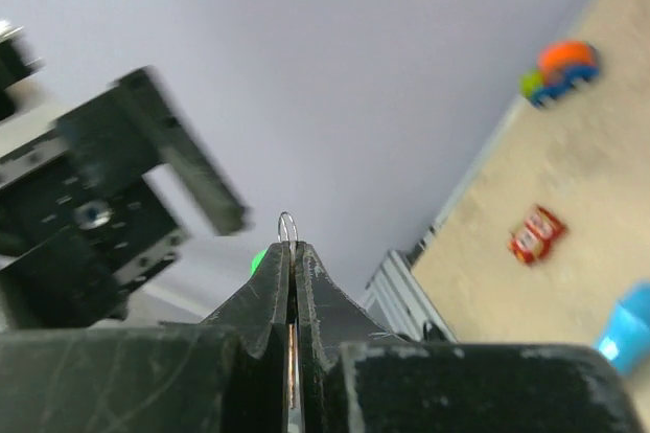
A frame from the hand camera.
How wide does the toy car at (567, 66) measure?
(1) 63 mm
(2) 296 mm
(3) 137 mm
1
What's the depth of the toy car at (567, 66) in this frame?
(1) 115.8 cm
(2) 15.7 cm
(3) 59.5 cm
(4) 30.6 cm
3
